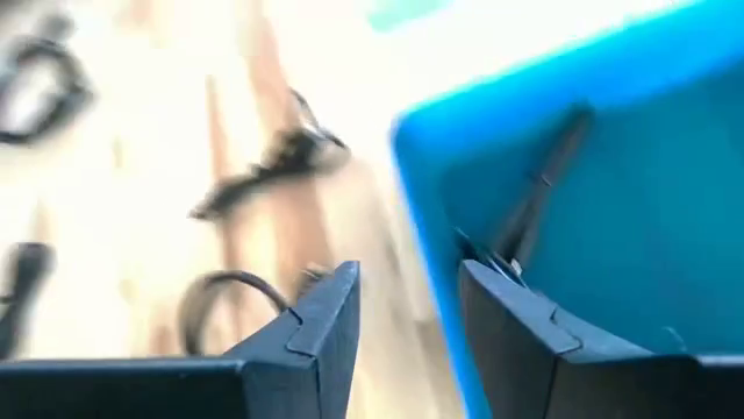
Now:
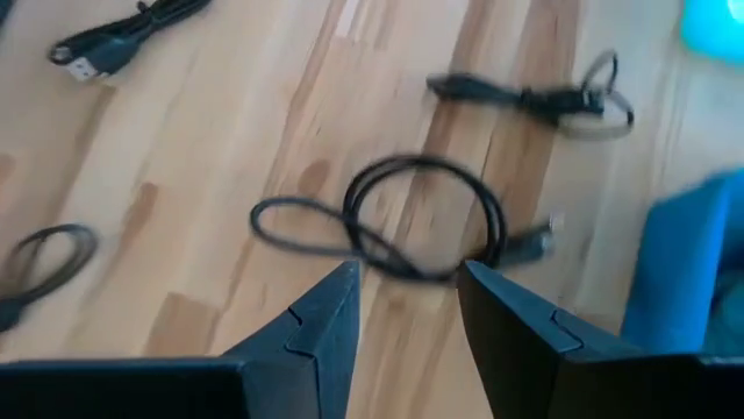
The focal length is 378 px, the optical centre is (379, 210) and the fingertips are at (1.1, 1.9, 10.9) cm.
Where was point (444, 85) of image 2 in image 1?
[209, 206]
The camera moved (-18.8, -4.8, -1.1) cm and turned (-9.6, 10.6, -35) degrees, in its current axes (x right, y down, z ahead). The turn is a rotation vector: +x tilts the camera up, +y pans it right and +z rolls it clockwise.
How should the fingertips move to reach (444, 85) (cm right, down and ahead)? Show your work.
In image 1: (209, 206)
Lens distortion: small
Without the rotation = (209, 206) rotated by (9.6, -10.6, 35) degrees = (171, 7)
Disparity in x = 171 - 444 = -273 px
Pixels from centre = 171 - 379 = -208 px
Depth = (focal length · move right - pixels from centre · move ahead) / disparity = (378 · (-18.8) - (-208) · (-1.1)) / (-273) = (-7106.4 - 228.8) / (-273) = -7335.2 / (-273) = 26.9 cm
Right of the camera = (x - centre x) · depth / focal length = (444 - 379) · 26.9 / 378 = 4.6 cm
Down from the camera = (y - centre y) · depth / focal length = (85 - 210) · 26.9 / 378 = -8.9 cm
Offset = (right, down, depth) - fingertips = (4.6, -8.9, 26.9) - (1.1, 1.9, 10.9) = (3.5, -10.8, 16.0) cm
Is that point where the fingertips would close? no
